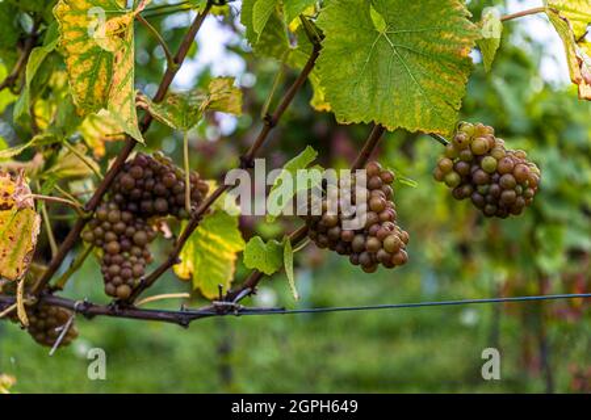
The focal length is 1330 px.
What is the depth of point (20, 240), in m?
0.990
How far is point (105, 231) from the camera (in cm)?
108.3
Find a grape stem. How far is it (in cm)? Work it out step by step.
Location: (225, 188)
Edge pixels: (133, 301), (319, 46)
Size in pixels = √((319 - 133)² + (301 - 46)²) = 316 px
True size ≈ 25.5 cm
Depth = focal length · true size / size in pixels = 1330 · 25.5 / 316 = 107.3 cm
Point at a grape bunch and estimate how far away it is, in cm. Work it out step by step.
Location: (137, 215)
Edge pixels: (105, 292), (170, 159)
Size in pixels = √((170 - 105)² + (292 - 159)²) = 148 px
True size ≈ 12.0 cm
Depth = focal length · true size / size in pixels = 1330 · 12.0 / 148 = 107.8 cm
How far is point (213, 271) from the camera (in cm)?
117.7
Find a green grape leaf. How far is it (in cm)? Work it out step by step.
Location: (195, 104)
Edge pixels: (139, 106), (240, 95)
Size in pixels = √((240 - 139)² + (106 - 95)²) = 102 px
True size ≈ 8.1 cm
Depth = focal length · true size / size in pixels = 1330 · 8.1 / 102 = 105.6 cm
